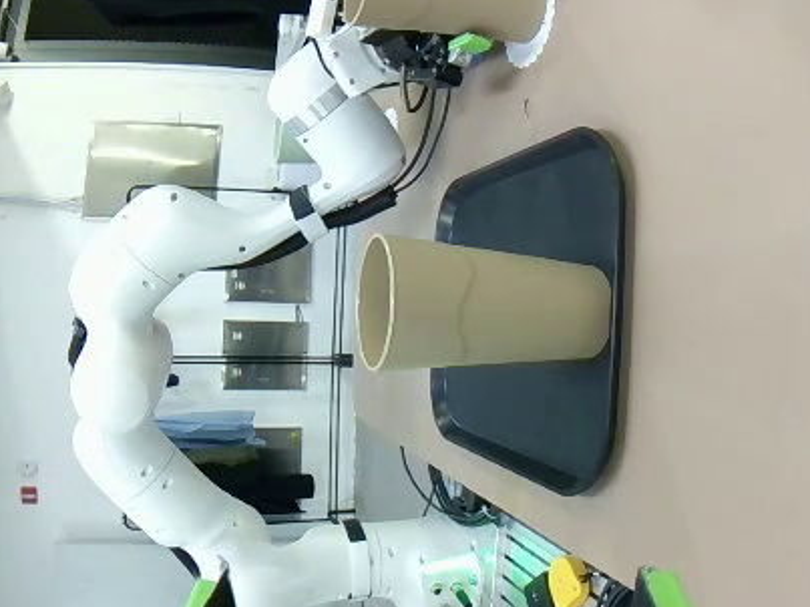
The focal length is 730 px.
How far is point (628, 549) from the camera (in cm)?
46.1
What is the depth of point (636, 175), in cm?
45.1
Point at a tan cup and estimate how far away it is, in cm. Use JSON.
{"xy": [441, 306], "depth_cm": 42.7}
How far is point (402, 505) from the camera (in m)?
3.664
